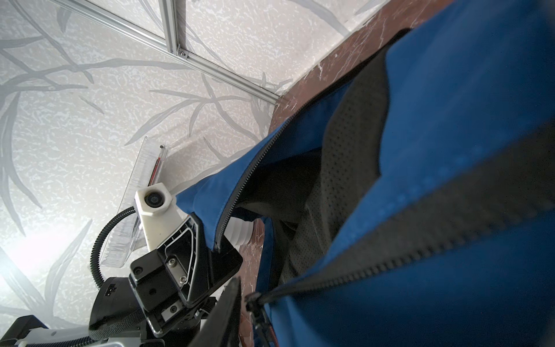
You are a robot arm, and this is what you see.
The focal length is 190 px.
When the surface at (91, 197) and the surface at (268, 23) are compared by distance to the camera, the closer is the surface at (268, 23).
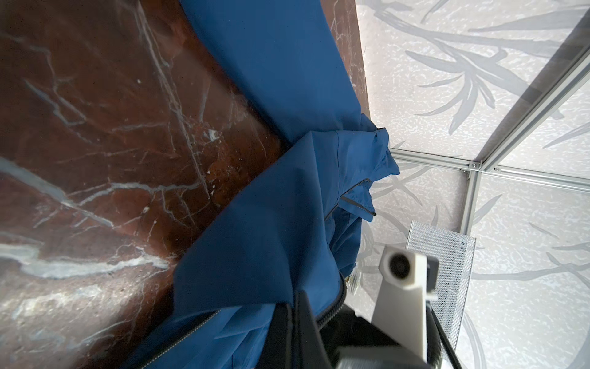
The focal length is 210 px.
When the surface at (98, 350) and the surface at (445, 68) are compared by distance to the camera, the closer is the surface at (98, 350).
